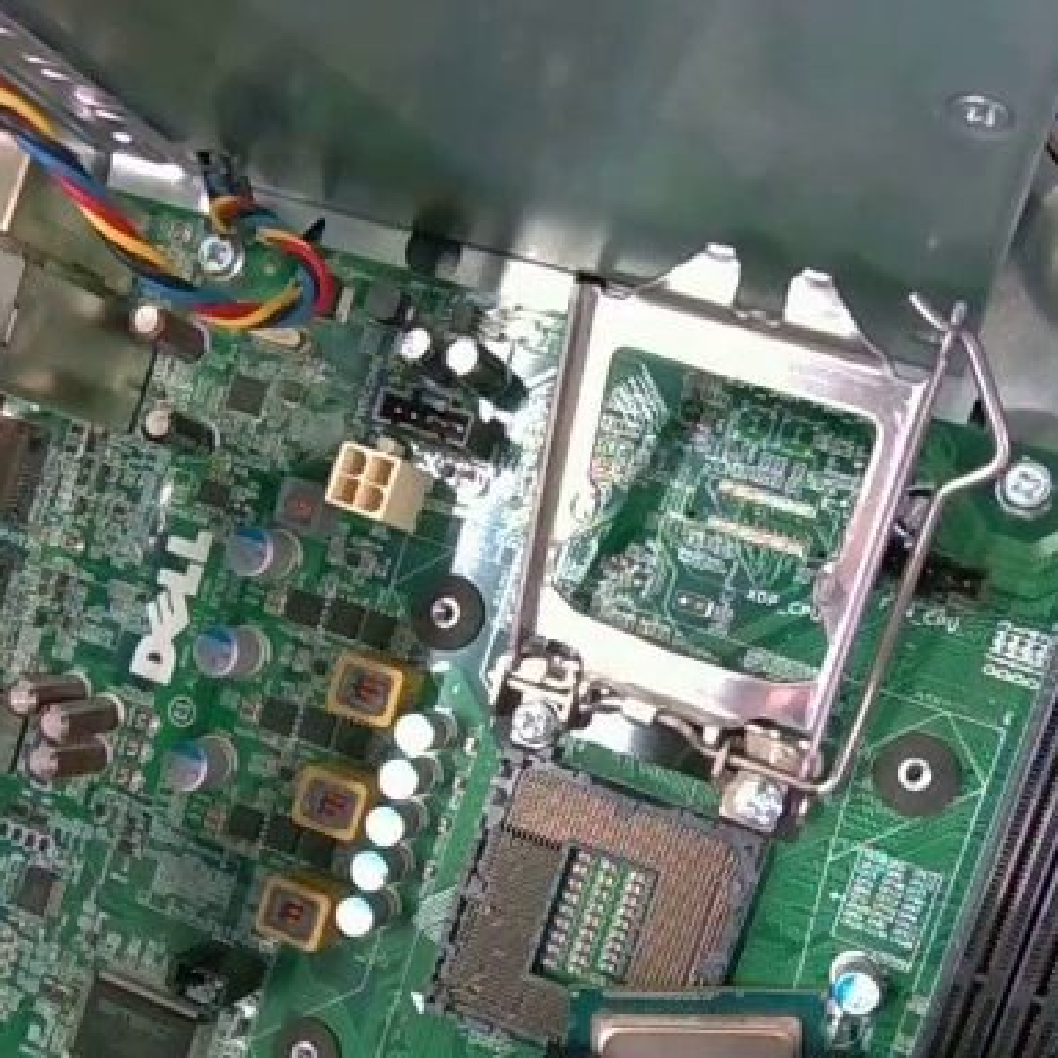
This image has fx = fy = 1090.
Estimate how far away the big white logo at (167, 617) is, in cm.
18.2
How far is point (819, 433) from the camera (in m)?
0.16
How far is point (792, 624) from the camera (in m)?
0.16
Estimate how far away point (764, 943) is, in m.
0.16
